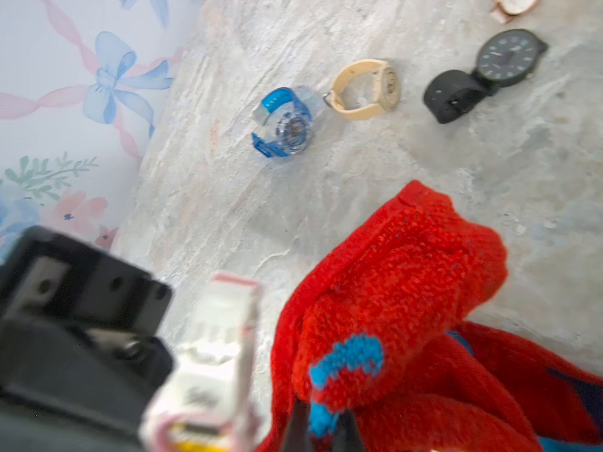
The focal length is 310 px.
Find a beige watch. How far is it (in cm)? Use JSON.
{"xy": [386, 76], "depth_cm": 26.0}
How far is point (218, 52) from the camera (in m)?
0.488
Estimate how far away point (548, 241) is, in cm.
19.2
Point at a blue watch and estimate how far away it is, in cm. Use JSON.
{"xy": [285, 120], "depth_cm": 30.5}
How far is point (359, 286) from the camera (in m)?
0.085
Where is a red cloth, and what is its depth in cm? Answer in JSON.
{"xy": [398, 286], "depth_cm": 8.4}
